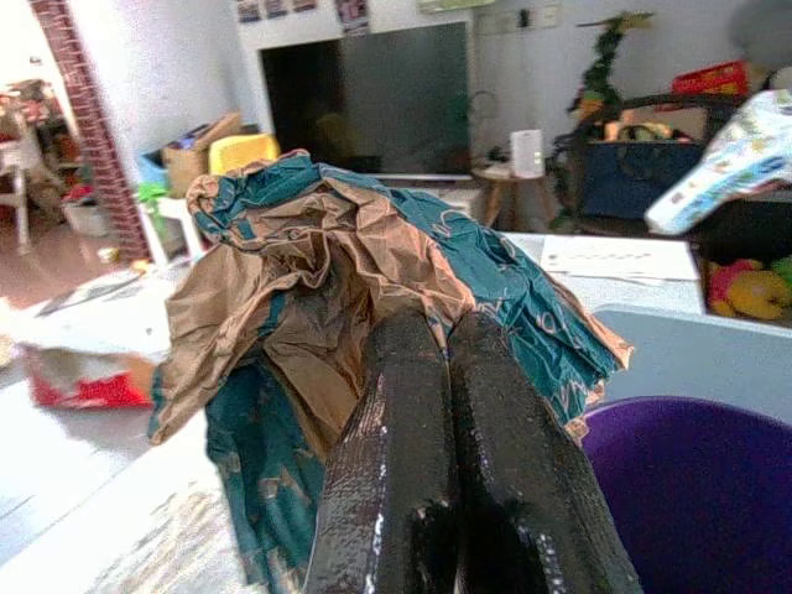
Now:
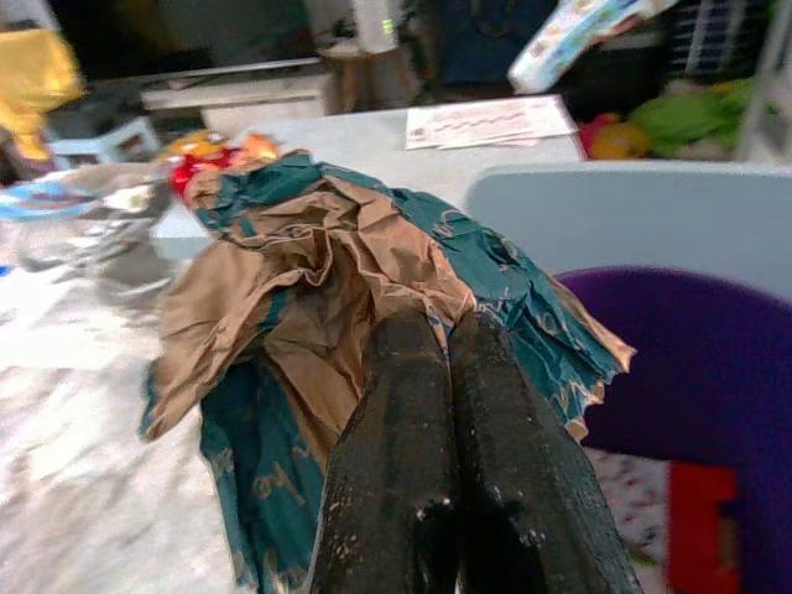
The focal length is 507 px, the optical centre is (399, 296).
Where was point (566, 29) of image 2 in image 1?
[705, 184]
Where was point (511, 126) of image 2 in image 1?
[639, 264]
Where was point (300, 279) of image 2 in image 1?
moved
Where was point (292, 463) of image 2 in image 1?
moved
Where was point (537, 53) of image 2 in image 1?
[675, 201]
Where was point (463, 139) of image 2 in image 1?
[592, 269]
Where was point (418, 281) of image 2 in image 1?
moved
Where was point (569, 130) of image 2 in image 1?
[694, 277]
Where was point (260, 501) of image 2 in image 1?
moved
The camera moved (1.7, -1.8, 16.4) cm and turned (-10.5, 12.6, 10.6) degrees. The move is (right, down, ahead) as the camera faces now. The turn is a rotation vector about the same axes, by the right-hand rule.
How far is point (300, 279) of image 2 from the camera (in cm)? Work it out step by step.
Same point in image 1: it moved, so can't triangulate
Depth ≈ 12.1 cm
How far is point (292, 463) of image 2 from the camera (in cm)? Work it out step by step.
Same point in image 1: it moved, so can't triangulate
Depth ≈ 13.2 cm
